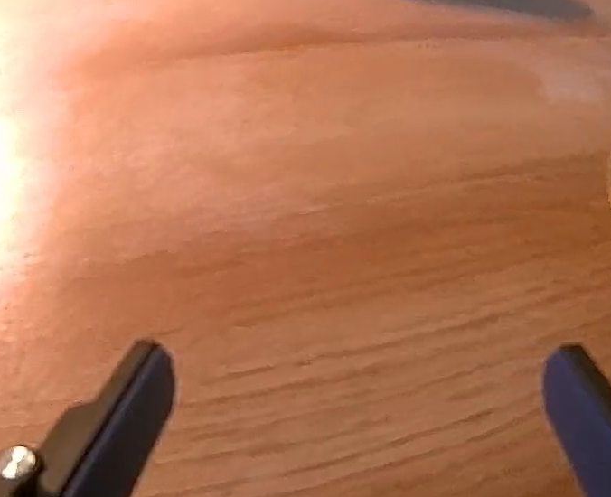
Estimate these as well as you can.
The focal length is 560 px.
Locate the wooden table and estimate the distance from the camera (millimetres). If something is missing from the image, reply 'none'. (x=195, y=164), 205 millimeters
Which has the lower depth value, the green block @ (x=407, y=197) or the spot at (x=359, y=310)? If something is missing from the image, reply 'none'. none
What's the depth of the spot at (x=319, y=354) in this frame, in millimetres? Number only. 163
What's the camera's distance to the spot at (x=108, y=234), in millimetres? Number only. 182
